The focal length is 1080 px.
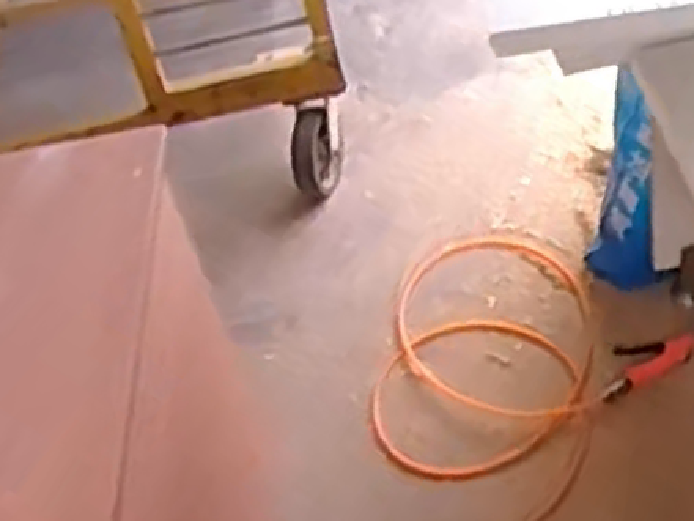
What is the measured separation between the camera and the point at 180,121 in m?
2.125

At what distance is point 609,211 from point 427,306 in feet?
1.267

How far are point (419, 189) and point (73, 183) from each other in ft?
3.827

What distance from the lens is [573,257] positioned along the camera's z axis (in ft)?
6.642

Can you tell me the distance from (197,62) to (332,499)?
88.4 centimetres

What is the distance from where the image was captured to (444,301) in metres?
2.032

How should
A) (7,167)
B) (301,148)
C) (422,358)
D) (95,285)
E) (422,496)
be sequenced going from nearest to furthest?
(95,285) < (7,167) < (422,496) < (422,358) < (301,148)

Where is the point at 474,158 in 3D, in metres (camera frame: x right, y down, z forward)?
(0.281, -0.224, 2.340)

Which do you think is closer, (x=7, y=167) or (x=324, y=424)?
(x=7, y=167)

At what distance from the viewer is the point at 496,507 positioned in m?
1.737

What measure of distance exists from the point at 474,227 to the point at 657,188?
472 mm

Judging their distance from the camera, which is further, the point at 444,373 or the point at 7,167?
the point at 444,373

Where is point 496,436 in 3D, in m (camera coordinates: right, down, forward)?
(0.254, 0.293, 1.835)

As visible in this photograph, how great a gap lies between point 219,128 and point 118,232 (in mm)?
1024

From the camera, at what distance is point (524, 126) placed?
7.733 ft

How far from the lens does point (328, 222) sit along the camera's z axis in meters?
2.287

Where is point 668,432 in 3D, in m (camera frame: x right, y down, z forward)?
(0.539, 0.287, 1.798)

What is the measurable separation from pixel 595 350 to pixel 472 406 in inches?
9.17

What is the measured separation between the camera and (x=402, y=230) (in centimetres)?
215.6

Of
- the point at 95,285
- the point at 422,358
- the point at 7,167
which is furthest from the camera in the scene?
the point at 422,358

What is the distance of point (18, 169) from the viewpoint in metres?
1.259

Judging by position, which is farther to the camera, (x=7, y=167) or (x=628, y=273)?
(x=628, y=273)

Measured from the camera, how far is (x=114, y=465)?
0.912m
